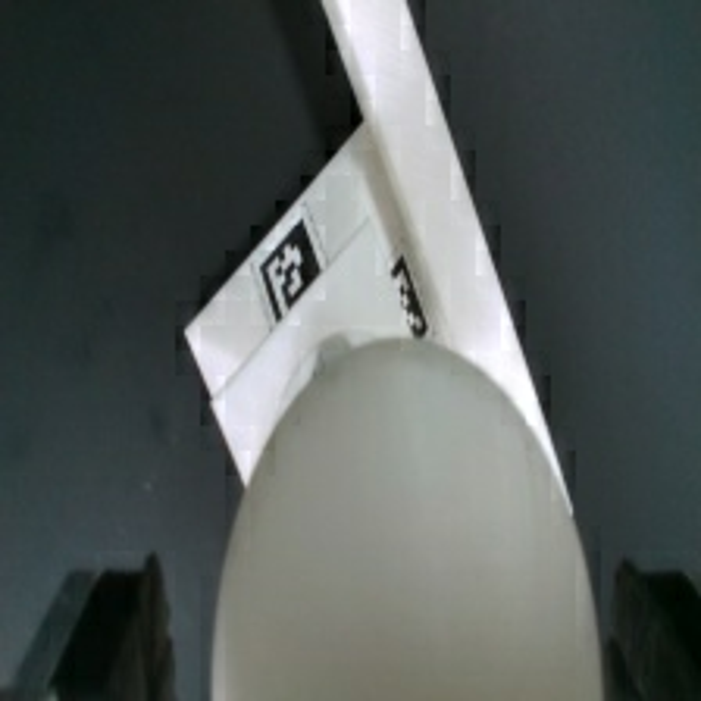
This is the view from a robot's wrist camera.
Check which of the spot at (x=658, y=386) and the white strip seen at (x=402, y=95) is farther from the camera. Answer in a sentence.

Depth comparison of the spot at (x=658, y=386) and the white strip seen at (x=402, y=95): the farther is the spot at (x=658, y=386).

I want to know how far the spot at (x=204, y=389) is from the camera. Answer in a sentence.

As far as I can tell, the spot at (x=204, y=389) is 0.206 m from the camera.

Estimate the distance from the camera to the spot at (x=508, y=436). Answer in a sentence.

The image puts the spot at (x=508, y=436) at a depth of 0.080 m.

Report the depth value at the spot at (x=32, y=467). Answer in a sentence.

The camera sees the spot at (x=32, y=467) at a depth of 0.202 m.

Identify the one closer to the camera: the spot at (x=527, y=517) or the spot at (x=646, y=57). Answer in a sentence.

Between the spot at (x=527, y=517) and the spot at (x=646, y=57), the one more in the foreground is the spot at (x=527, y=517).

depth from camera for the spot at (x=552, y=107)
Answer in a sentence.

Seen from the camera, the spot at (x=552, y=107) lies at a depth of 0.210 m.

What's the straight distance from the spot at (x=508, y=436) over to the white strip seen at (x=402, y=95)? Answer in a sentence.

The real-world distance between the spot at (x=508, y=436) and the white strip seen at (x=402, y=95) is approximately 0.110 m.

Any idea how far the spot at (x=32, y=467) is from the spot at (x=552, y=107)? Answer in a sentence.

distance from the spot at (x=32, y=467) to the spot at (x=552, y=107) is roughly 0.231 m

